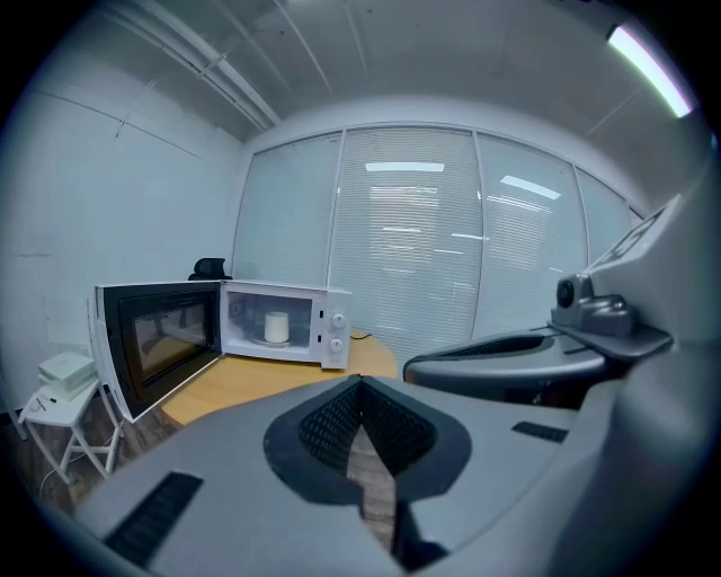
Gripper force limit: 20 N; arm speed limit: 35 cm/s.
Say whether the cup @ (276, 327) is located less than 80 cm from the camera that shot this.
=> yes
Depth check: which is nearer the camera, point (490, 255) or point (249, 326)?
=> point (249, 326)
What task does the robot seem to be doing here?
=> Using a microwave
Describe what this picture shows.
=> A fisheye view past a grey gripper shows a white microwave on a wooden table with a white cup inside, in a room with glass partitions and blinds.
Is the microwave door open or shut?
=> The microwave door is open.
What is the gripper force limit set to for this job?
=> The gripper force limit is 20 N.
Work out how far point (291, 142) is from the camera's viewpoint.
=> approximately 138.1 cm
